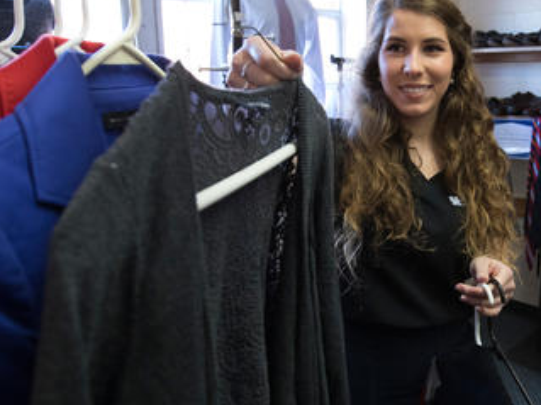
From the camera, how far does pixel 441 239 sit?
1171 mm

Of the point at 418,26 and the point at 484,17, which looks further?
the point at 484,17

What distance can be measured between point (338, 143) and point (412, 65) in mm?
265

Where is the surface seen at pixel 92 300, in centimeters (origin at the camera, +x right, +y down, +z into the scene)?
(-14, 8, 49)

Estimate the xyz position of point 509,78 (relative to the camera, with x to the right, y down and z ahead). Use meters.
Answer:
(1.56, -0.82, 3.10)

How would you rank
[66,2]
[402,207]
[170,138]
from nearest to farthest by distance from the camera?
[170,138], [402,207], [66,2]

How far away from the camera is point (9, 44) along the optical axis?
913 millimetres

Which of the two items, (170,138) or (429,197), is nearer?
(170,138)

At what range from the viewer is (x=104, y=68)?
2.62 feet

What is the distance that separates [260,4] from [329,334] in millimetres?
1943

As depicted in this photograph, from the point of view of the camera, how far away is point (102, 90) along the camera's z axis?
30.4 inches

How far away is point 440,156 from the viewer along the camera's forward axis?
4.23 ft

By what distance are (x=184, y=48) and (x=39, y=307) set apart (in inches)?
90.4

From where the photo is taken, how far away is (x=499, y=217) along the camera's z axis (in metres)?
1.22

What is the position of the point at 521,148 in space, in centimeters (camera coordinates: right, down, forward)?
(148, -32, 280)

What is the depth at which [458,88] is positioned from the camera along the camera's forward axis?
4.32 ft

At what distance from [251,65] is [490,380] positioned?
2.21 ft

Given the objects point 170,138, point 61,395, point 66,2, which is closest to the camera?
point 61,395

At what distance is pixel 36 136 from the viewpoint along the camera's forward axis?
0.57 meters

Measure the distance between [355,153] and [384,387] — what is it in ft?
1.81

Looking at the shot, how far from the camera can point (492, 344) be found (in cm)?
91

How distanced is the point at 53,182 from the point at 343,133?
0.87 metres

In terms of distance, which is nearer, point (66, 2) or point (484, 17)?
point (66, 2)
